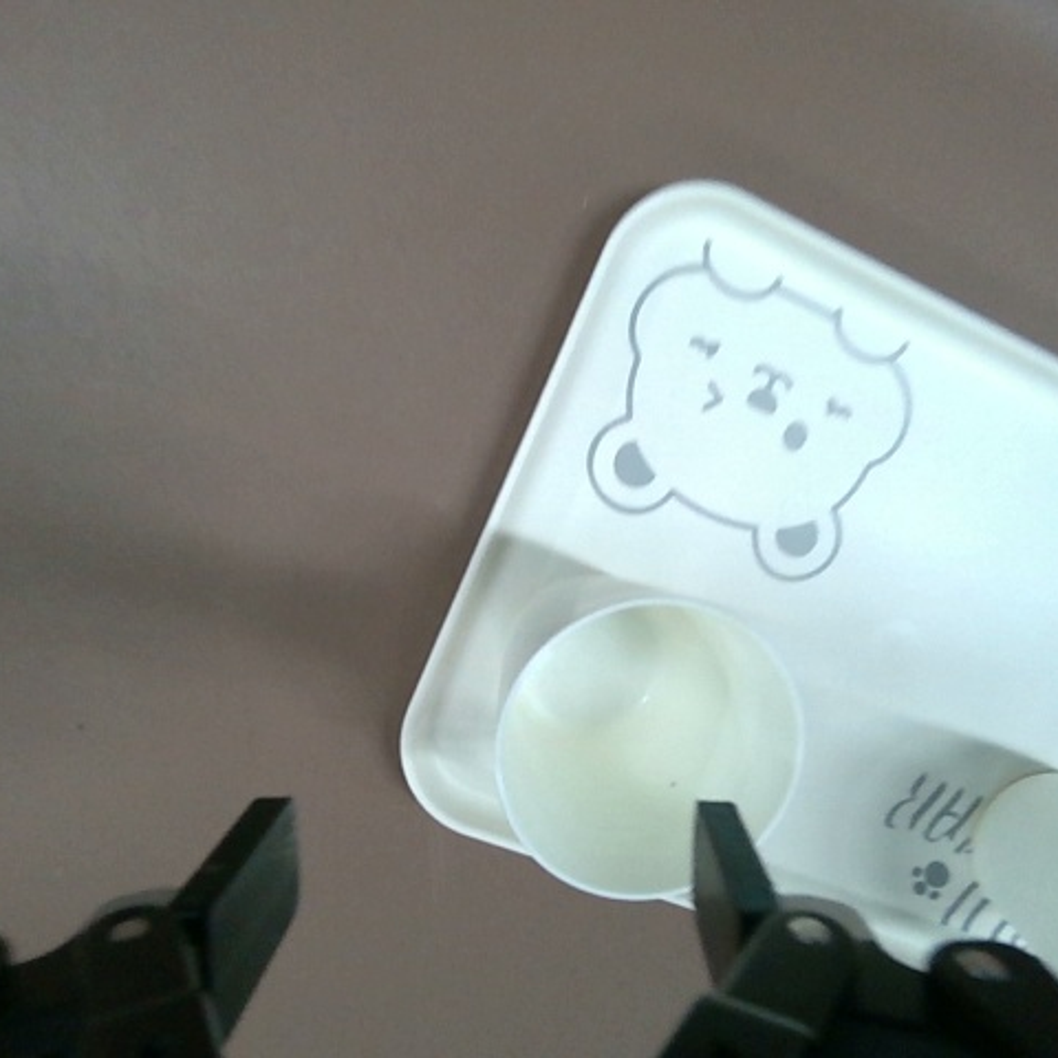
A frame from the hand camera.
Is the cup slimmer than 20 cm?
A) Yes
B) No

A)

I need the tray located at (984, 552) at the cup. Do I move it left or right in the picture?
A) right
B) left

B)

